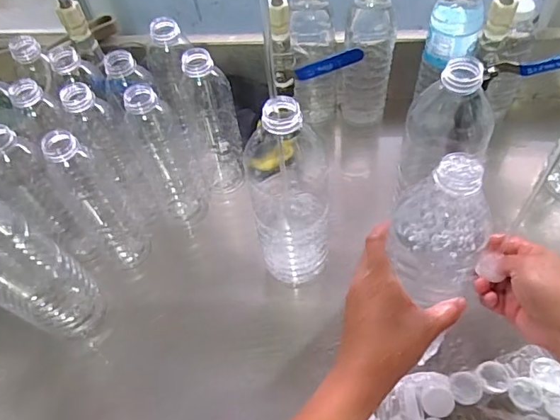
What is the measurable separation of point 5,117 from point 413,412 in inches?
21.23

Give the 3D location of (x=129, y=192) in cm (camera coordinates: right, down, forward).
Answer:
(-18.6, -2.2, 59.7)

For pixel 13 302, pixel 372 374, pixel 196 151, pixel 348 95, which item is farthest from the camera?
pixel 348 95

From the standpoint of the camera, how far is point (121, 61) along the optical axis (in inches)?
20.65

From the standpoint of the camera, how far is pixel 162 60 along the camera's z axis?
56.5cm

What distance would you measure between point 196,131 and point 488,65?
359 millimetres

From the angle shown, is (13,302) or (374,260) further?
(13,302)

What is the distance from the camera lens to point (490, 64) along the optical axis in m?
0.569

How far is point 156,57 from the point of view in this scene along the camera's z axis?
1.840ft

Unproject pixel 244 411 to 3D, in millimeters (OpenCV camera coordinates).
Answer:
(-43, 244, 581)

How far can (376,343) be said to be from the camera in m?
0.373

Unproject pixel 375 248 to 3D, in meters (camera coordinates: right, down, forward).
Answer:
(0.082, 0.033, 0.415)

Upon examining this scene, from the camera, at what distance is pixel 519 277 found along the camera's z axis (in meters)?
0.406

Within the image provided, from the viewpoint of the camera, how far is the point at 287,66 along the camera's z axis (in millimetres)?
601

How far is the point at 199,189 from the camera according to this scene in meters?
0.651

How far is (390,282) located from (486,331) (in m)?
0.205

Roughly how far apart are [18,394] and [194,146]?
0.359 m

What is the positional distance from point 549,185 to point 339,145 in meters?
0.309

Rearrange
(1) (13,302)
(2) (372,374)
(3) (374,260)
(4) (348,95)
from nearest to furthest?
(2) (372,374)
(3) (374,260)
(1) (13,302)
(4) (348,95)

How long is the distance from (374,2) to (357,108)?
0.148 m

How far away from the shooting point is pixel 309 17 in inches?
23.05

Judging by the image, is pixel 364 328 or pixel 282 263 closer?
pixel 364 328

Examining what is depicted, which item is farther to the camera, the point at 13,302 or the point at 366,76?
the point at 366,76
